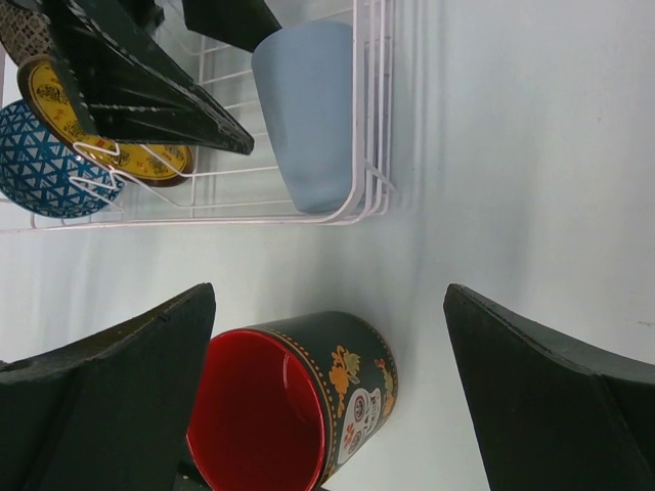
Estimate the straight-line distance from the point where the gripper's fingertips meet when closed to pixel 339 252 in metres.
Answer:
0.171

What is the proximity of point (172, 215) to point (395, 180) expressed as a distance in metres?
0.246

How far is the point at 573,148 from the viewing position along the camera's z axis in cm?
24.3

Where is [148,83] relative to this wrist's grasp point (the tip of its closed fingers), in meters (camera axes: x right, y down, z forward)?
(-0.087, -0.096, 0.041)

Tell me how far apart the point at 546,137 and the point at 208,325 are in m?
0.231

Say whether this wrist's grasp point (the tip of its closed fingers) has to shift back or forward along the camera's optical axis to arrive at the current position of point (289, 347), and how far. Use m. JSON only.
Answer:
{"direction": "forward", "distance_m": 0.063}

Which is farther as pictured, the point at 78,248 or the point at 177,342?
the point at 78,248

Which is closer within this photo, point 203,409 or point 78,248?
point 203,409

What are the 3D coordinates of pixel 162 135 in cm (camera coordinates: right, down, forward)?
(-9.2, -6.1, 21.6)

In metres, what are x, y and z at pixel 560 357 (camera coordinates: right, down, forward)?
(0.047, 0.022, 0.081)

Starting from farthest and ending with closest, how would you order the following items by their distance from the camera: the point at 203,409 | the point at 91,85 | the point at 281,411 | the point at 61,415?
the point at 281,411, the point at 203,409, the point at 91,85, the point at 61,415

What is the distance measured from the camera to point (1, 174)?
36.2cm

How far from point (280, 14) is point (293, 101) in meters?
0.170

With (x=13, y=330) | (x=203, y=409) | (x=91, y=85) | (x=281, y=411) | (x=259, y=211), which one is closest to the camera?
(x=91, y=85)

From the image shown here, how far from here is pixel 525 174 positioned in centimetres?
25.5

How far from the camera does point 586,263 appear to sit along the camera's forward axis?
0.780ft

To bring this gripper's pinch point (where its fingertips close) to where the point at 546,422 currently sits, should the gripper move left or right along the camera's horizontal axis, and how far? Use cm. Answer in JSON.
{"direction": "right", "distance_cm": 4.4}

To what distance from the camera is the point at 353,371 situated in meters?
0.237

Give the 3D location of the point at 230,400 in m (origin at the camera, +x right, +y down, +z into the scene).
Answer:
(-0.069, 0.103, 0.271)

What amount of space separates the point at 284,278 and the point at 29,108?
0.291 metres

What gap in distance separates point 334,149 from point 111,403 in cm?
19.1

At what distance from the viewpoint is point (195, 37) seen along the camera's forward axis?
0.408 m

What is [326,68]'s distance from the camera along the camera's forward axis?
0.235m

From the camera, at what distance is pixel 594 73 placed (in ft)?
0.782

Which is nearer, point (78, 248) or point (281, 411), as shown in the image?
point (281, 411)

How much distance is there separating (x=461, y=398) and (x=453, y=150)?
0.170m

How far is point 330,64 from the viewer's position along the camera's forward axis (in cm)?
23.5
